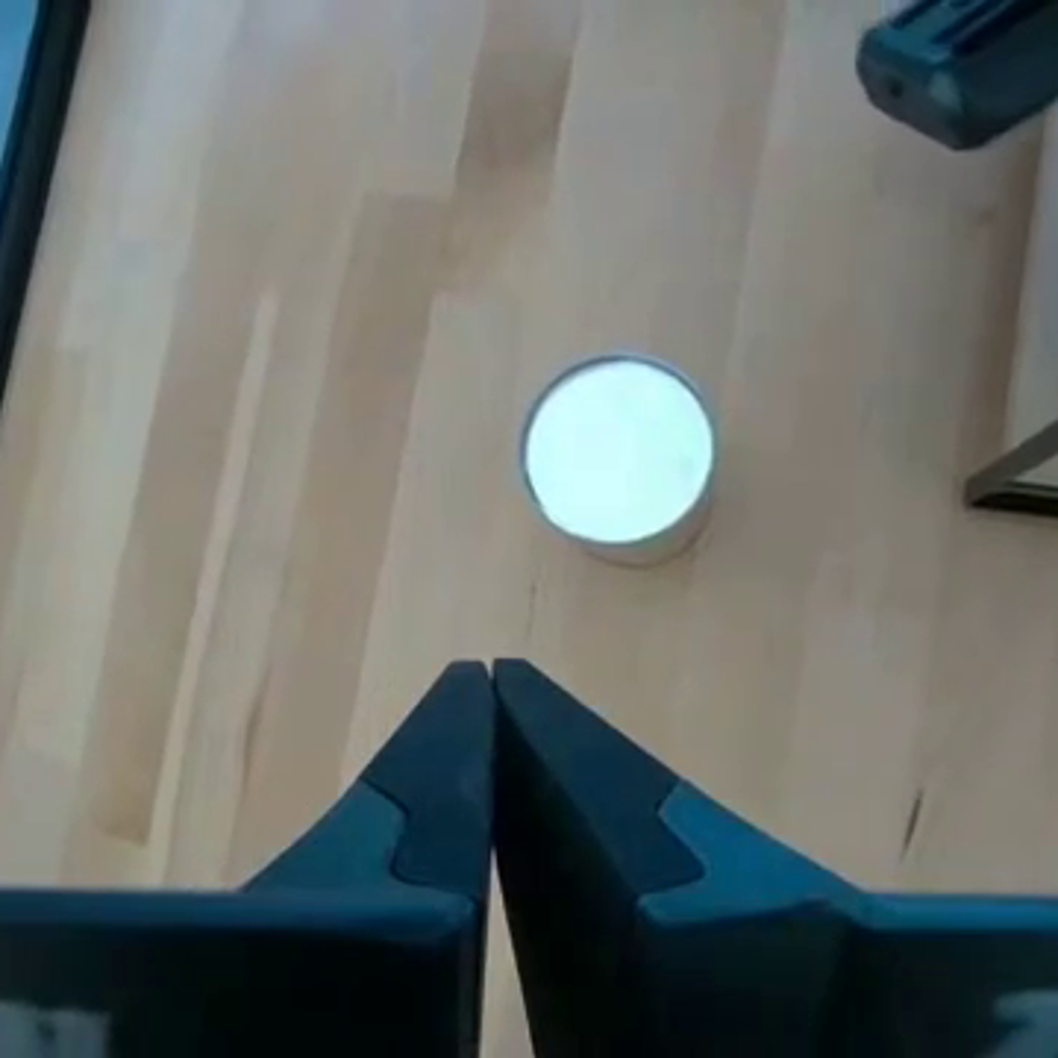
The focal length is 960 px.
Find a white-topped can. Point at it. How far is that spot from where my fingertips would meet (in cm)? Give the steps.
Where the fingertips would meet: pixel (481, 704), depth ≈ 11.0 cm
White-topped can: pixel (624, 456), depth ≈ 33.0 cm
Ahead = object depth - fingertip depth = 33.0 - 11.0 = 22.0 cm
Right of the fingertips ≈ 7.0 cm
Down from the fingertips ≈ -4.7 cm
Straight-line distance = √(ahead² + right² + down²) = √(22.0² + 7.0² + (-4.7)²) = 23.6 cm
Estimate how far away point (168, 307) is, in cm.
50.6
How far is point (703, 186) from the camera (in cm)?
42.7
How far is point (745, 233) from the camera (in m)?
0.42
